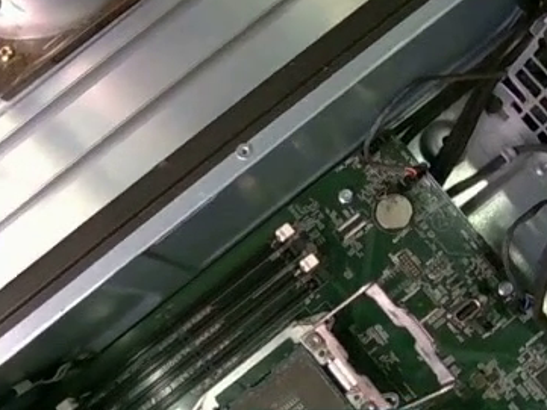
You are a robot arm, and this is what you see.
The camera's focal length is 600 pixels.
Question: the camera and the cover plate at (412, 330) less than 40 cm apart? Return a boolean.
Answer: true

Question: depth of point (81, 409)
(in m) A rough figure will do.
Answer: around 0.31 m

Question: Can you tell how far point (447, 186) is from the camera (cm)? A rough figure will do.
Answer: around 35 cm

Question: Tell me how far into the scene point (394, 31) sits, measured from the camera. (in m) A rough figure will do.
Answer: around 0.19 m

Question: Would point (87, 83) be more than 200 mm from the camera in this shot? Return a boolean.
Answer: true

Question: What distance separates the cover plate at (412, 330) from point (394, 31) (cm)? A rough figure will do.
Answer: around 18 cm

